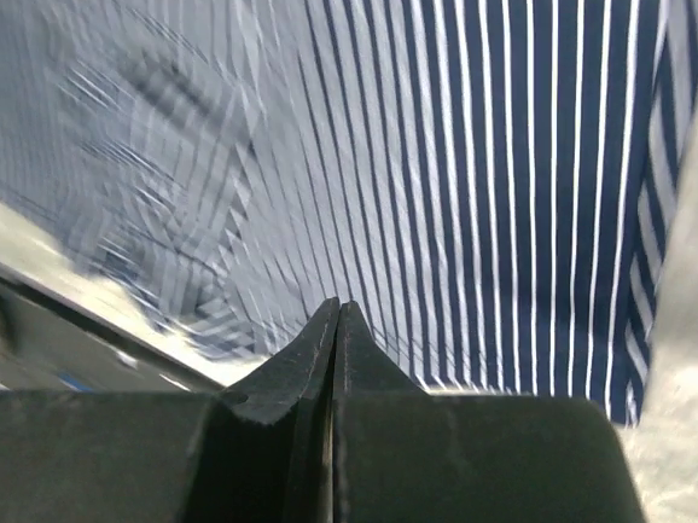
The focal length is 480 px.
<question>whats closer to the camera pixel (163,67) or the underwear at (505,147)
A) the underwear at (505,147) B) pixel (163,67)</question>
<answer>A)</answer>
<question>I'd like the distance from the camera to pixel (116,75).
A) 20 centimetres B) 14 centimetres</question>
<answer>A)</answer>
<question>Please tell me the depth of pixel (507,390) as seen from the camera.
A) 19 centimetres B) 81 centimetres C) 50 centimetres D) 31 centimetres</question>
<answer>A)</answer>
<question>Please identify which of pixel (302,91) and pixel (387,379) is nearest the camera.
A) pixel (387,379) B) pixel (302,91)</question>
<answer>A)</answer>
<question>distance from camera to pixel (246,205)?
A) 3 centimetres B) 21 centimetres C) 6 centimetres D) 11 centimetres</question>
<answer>B)</answer>
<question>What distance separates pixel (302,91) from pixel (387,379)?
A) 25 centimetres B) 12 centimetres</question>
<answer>B)</answer>
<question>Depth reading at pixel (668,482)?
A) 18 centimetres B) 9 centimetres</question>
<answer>A)</answer>
